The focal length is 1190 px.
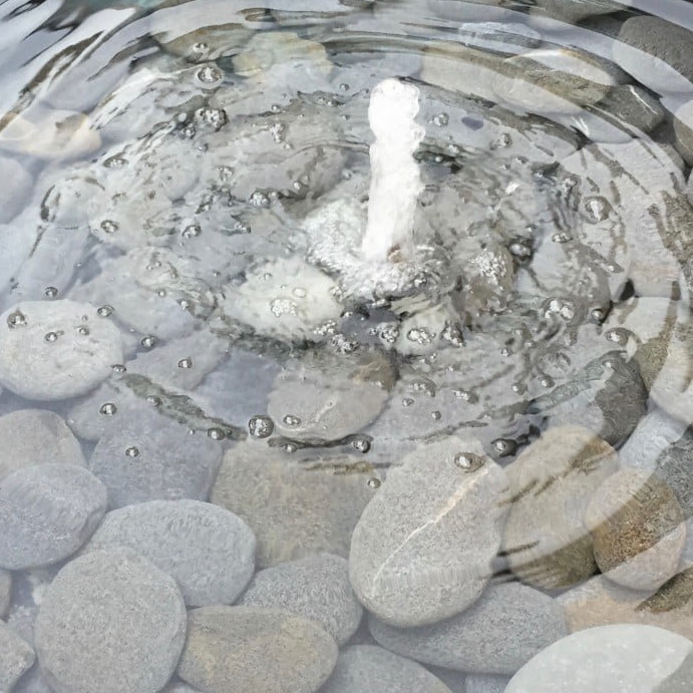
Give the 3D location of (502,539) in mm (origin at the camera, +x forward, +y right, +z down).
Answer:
(1131, 150, 185)

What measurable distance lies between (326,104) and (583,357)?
51cm

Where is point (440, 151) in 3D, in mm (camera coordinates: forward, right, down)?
(1503, 118, -243)

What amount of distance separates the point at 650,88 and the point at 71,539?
3.06 ft

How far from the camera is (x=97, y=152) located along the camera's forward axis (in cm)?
150

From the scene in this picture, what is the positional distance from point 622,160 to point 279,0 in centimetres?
53

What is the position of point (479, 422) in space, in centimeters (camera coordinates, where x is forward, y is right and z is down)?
(123, 14, 8)

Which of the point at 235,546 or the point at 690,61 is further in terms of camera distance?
the point at 690,61

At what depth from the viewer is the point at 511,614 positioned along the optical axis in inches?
42.6

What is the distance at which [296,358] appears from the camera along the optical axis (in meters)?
1.30

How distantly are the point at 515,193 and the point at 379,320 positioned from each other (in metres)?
0.26

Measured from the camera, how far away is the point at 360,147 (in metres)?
1.51

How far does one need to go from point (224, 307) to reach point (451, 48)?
0.52m

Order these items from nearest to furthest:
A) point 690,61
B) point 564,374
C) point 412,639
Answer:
point 412,639, point 564,374, point 690,61

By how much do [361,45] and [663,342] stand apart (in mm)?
603

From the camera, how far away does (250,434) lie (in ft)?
4.03

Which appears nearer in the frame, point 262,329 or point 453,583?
point 453,583

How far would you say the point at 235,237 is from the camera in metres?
1.42

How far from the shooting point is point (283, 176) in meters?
1.48

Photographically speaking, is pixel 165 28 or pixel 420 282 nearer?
pixel 420 282

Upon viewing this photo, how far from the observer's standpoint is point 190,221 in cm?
142

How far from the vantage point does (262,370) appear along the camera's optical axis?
1.29 meters

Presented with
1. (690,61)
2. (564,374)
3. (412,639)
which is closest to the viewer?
(412,639)
